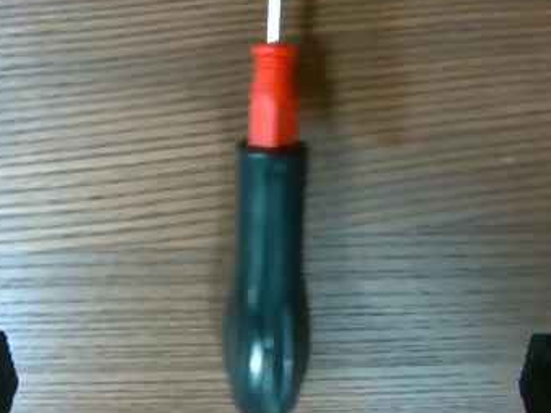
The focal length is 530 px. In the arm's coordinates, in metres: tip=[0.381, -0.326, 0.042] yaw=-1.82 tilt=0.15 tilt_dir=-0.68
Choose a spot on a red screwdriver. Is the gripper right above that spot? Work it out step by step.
Red screwdriver: pixel (268, 313)
Spot straight below the gripper: (259, 267)
Error right in the picture ≈ 0.002 m
Error up in the picture ≈ -0.012 m
Picture right, in the arm's axes = (cos(yaw), sin(yaw)) = (cos(-1.82), sin(-1.82)) = (-0.247, -0.969)
Picture up, in the arm's axes = (-sin(yaw), cos(yaw)) = (0.969, -0.247)
Move = error right × picture right + error up × picture up = 0.002 × (-0.247, -0.969) + (-0.012) × (0.969, -0.247) = (-0.012, 0.001) m
New position = tip + move = (0.381, -0.326) + (-0.012, 0.001) = (0.369, -0.325) m
Distance to move = √((-0.012)² + 0.001²) = 0.012 m
Lined up (within 0.02 m)? 0.012 < 0.02, so yes
